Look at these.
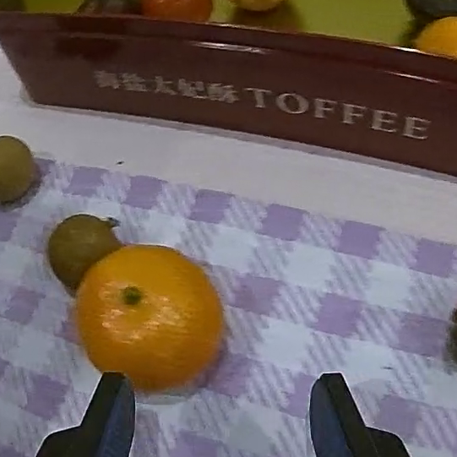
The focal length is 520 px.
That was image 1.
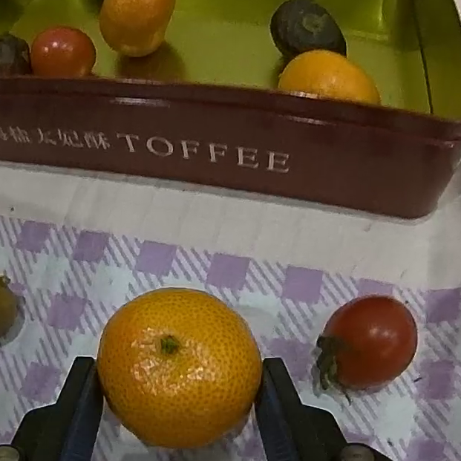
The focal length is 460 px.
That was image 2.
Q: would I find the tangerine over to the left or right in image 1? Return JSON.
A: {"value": "right"}
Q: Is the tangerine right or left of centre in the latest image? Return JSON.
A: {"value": "left"}
